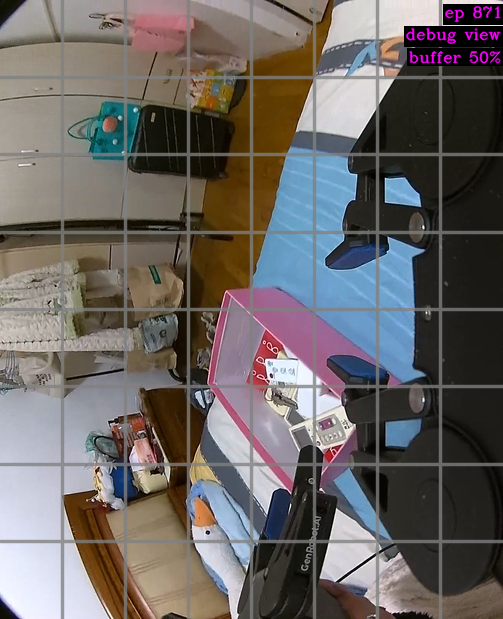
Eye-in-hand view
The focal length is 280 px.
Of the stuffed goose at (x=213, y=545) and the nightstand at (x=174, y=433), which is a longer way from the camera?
The nightstand.
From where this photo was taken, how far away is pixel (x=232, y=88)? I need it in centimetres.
About 128.8 centimetres.
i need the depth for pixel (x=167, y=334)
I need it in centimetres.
About 165.6 centimetres.
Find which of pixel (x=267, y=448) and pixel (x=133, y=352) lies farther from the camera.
Pixel (x=133, y=352).
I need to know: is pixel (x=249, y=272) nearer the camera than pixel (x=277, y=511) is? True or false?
False.
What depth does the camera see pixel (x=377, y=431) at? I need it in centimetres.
About 8.7 centimetres.
